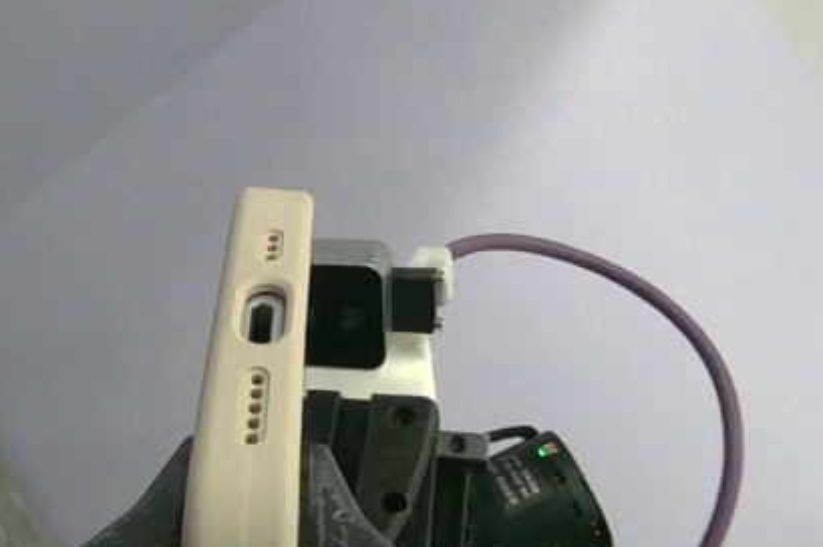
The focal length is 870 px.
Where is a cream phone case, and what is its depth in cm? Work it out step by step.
Position in the image: (244, 469)
Opposite edges: (185, 497), (298, 502)
Apparent size = sqrt((298 - 185)^2 + (502 - 497)^2) = 113 px
Physical size: about 1.2 cm
Distance from the camera = focal length * physical size / apparent size = 870 * 1.2 / 113 = 9.2 cm
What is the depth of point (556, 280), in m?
0.838
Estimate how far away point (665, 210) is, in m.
0.835
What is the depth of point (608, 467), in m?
0.822
